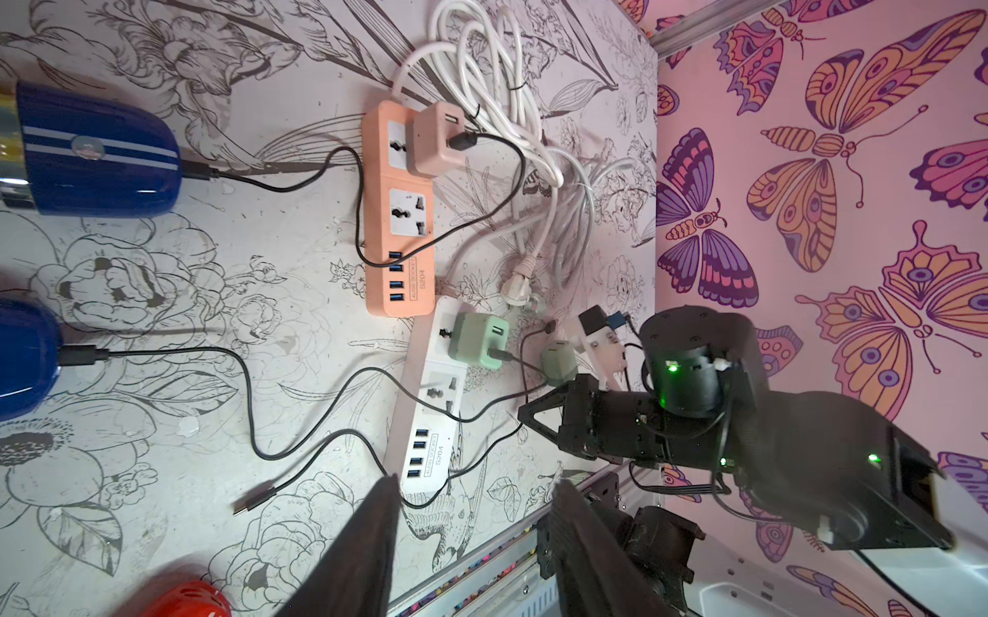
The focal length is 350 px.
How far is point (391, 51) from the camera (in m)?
0.305
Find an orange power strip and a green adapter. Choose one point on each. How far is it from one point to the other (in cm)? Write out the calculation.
Orange power strip: at (396, 191), depth ≈ 27.6 cm
Green adapter: at (478, 328), depth ≈ 28.9 cm
Difference in the image plane ≈ 12.2 cm
Depth difference = 28.9 − 27.6 = 1.3 cm
Distance = √(difference in the image plane² + depth difference²) = √(12.2² + 1.3²) = 12.3 cm
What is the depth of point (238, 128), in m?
0.232
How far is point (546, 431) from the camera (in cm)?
37.6
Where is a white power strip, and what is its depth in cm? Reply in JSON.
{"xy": [434, 376], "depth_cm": 30.3}
